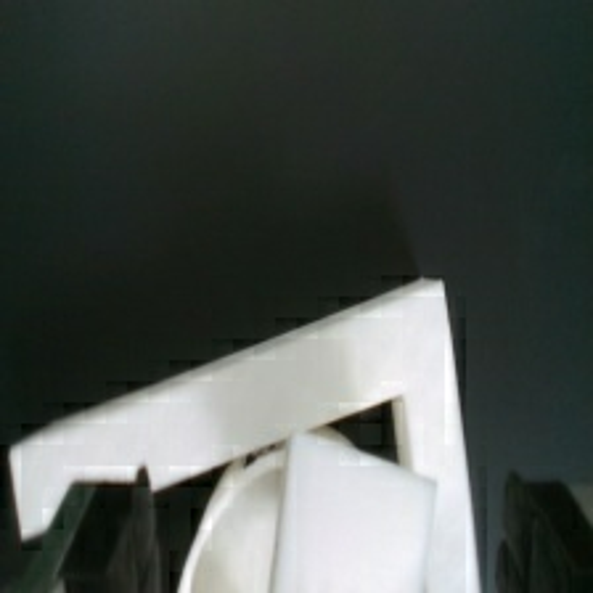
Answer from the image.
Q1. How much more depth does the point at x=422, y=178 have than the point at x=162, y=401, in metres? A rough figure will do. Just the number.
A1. 0.03

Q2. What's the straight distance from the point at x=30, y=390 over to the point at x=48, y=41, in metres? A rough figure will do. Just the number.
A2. 0.09

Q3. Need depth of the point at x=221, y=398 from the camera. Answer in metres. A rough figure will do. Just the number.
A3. 0.16

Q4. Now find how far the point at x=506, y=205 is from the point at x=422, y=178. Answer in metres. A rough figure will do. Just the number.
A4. 0.04

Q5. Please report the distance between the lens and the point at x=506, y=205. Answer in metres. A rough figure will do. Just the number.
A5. 0.19

